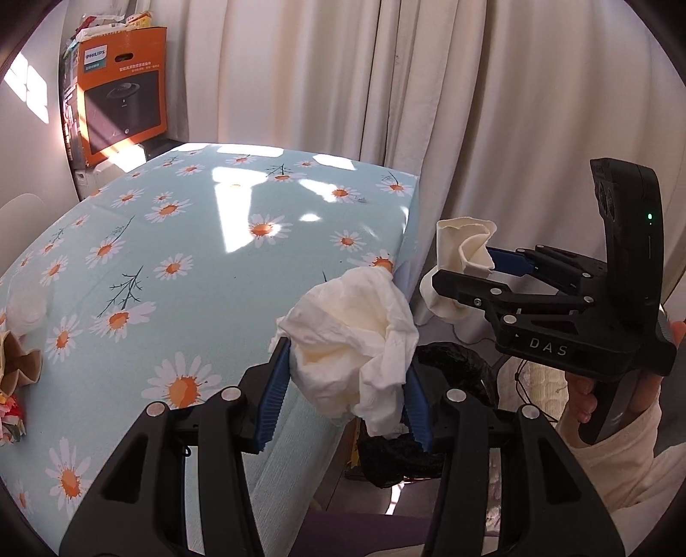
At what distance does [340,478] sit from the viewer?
2.083ft

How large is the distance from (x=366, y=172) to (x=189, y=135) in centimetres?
98.0

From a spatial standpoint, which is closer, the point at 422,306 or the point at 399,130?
the point at 399,130

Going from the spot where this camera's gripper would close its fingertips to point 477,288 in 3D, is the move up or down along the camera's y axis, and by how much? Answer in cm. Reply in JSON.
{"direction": "up", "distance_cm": 2.9}

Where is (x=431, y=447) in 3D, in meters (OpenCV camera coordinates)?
(0.026, 0.048, 0.061)

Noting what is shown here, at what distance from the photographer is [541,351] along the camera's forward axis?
99mm

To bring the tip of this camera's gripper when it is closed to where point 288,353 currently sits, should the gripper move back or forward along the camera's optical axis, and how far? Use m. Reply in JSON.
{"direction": "back", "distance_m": 0.023}

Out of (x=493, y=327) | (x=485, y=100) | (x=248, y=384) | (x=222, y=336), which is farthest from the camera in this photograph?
(x=485, y=100)

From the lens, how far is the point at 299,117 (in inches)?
27.56

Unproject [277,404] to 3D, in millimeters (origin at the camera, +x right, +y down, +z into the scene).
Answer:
(-23, 46, 86)

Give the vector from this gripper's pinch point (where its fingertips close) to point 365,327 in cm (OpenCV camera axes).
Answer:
(1.0, -1.4, -2.3)

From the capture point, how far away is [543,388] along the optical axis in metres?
0.498

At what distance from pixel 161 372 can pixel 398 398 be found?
0.154m

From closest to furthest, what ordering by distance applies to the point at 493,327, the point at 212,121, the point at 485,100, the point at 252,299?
the point at 493,327 < the point at 252,299 < the point at 485,100 < the point at 212,121

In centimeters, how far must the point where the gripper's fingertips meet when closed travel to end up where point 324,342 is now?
2.9

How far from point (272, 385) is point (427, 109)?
0.743 m

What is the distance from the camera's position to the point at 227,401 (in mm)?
71

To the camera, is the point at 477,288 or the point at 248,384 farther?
the point at 477,288

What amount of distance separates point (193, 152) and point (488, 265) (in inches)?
23.95

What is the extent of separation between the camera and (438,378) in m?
0.086

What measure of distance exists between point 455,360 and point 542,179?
0.602 m

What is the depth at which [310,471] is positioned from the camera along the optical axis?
0.114m

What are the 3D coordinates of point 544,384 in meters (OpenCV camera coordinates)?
(0.535, 0.281, 0.503)

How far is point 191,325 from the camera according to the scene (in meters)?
0.173

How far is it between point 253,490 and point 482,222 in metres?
0.226

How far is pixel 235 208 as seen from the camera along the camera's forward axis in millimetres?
300
